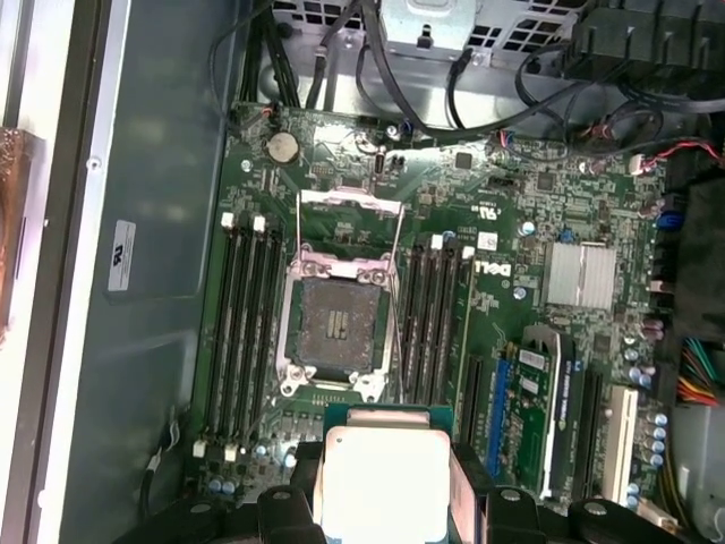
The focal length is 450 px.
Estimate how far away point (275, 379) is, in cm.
30.1
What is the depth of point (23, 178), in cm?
31.6
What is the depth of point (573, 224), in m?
0.308
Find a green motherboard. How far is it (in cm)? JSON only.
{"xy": [471, 278], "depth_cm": 27.1}
